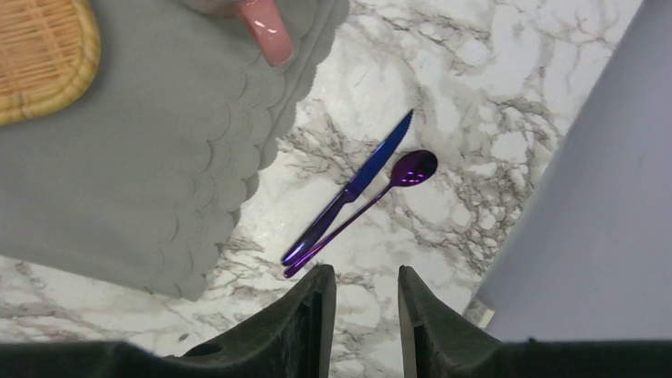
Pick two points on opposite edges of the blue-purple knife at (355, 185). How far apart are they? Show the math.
True size: about 20.4 cm
Edge pixels: (286, 266), (410, 122)
Size in the image = sqrt((410 - 286)^2 + (266 - 122)^2) = 190 px
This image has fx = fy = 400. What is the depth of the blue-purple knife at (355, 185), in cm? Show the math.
Depth = focal length * true size / size in the image = 400 * 20.4 / 190 = 42.9 cm
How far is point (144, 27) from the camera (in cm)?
30.8
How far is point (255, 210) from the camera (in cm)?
40.1
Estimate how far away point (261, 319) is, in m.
0.09
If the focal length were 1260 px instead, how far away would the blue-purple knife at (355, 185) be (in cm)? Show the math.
Depth = focal length * true size / size in the image = 1260 * 20.4 / 190 = 135.3 cm
